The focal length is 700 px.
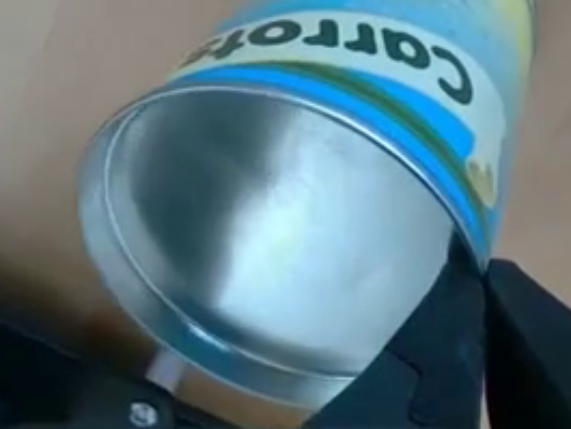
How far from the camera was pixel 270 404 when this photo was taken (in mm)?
275

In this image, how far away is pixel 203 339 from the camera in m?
0.142

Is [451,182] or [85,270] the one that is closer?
[451,182]

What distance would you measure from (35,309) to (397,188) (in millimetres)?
184

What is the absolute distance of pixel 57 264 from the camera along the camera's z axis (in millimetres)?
259

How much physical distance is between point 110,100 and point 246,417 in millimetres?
133

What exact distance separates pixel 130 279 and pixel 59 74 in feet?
0.350

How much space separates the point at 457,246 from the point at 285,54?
0.127 feet

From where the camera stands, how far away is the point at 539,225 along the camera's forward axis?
215 mm

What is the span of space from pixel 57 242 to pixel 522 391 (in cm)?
20.5

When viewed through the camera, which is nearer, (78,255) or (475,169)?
(475,169)

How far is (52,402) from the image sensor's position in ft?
0.833

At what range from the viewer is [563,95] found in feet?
0.632

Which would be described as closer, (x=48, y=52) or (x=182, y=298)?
(x=182, y=298)

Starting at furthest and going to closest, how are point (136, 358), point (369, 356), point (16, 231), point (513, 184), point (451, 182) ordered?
1. point (136, 358)
2. point (16, 231)
3. point (513, 184)
4. point (369, 356)
5. point (451, 182)

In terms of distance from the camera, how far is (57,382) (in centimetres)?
25.0

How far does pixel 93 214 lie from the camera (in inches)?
5.16

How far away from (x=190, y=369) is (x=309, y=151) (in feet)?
0.532

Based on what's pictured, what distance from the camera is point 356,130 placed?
9.8cm

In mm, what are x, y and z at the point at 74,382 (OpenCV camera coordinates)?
(-68, 55, 250)

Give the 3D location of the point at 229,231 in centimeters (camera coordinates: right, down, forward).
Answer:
(-1.0, 0.3, 13.8)

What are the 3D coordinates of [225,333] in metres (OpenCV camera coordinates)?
(-0.011, 0.023, 0.142)

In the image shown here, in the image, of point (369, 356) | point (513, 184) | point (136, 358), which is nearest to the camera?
point (369, 356)
